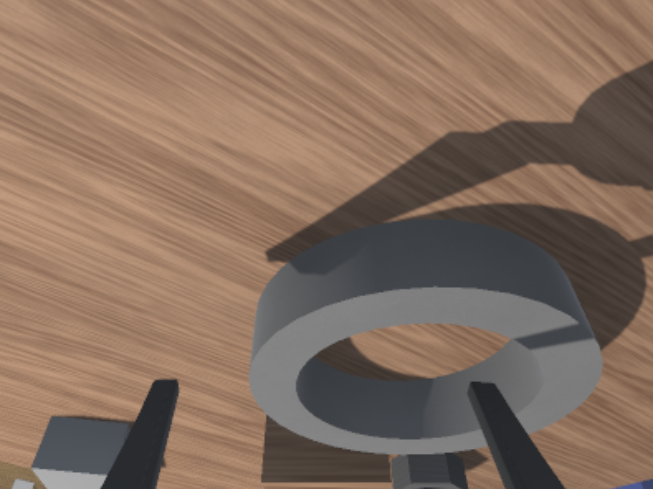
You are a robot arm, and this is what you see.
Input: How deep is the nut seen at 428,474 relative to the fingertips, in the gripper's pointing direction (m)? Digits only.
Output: 0.053
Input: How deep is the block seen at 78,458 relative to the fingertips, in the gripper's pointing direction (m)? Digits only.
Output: 0.052
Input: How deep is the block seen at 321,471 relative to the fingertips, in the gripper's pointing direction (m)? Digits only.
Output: 0.033
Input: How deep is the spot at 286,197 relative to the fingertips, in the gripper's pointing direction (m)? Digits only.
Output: 0.027
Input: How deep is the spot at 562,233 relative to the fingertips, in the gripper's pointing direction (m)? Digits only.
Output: 0.027
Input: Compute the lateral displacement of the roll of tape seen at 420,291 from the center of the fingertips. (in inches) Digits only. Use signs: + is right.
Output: 0.9
